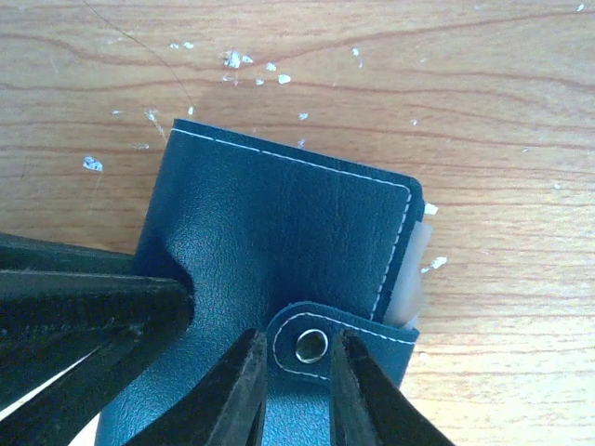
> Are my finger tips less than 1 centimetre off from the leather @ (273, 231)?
No.
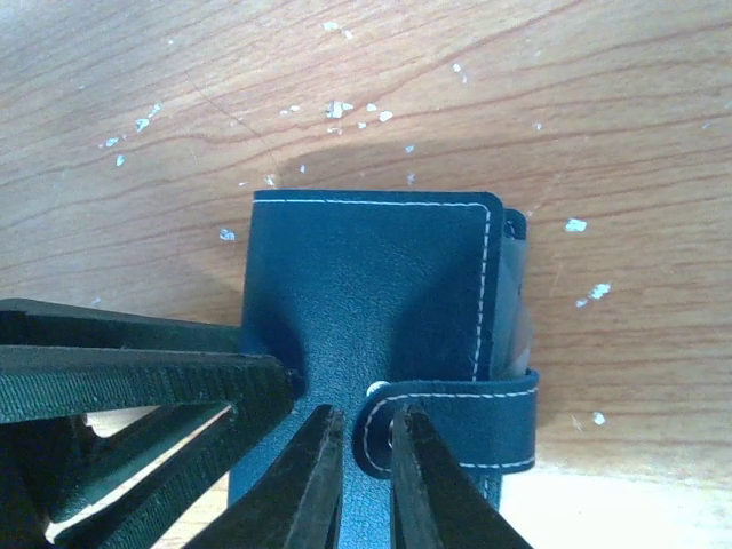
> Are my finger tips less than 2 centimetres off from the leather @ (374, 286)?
No.
